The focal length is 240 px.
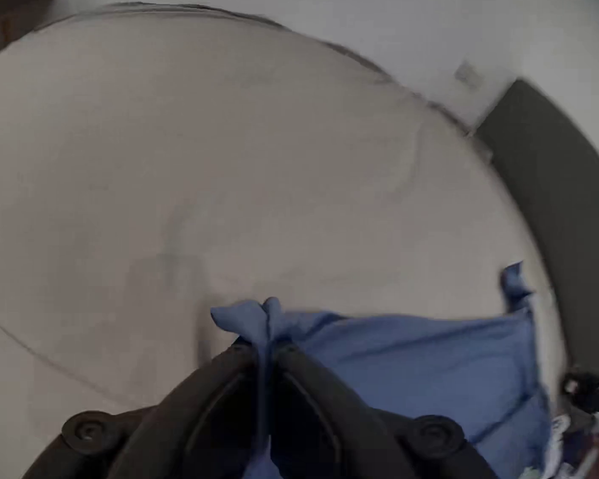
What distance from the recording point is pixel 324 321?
163 mm

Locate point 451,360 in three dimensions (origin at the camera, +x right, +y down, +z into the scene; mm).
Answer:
(158, 121, 197)

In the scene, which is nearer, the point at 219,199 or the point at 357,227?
the point at 219,199

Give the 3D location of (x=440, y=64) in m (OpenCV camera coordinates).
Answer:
(0.681, -0.783, 0.802)

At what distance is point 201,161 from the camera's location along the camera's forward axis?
0.658 feet

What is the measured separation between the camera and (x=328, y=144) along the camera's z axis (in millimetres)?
302

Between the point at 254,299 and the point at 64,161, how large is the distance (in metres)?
0.215

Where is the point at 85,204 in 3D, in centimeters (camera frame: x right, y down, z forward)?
(-16.2, -2.6, 13.2)

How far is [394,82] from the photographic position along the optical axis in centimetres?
89.8

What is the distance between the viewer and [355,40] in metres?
0.758

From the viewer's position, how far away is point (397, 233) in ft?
0.833

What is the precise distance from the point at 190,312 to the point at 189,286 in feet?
0.056

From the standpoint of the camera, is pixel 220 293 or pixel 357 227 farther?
pixel 357 227

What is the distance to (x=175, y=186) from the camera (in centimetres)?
17.5

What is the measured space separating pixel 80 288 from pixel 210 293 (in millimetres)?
88

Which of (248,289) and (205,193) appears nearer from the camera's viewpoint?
(248,289)

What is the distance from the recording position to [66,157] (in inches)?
5.58

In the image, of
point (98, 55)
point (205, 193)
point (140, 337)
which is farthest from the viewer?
point (98, 55)

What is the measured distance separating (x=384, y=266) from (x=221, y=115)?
0.246m

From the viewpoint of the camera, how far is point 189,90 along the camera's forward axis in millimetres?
266

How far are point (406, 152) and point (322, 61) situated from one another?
45.9 centimetres

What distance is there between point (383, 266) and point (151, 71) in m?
0.427

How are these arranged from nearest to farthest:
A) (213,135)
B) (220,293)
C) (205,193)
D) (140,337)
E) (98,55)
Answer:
1. (140,337)
2. (220,293)
3. (205,193)
4. (213,135)
5. (98,55)
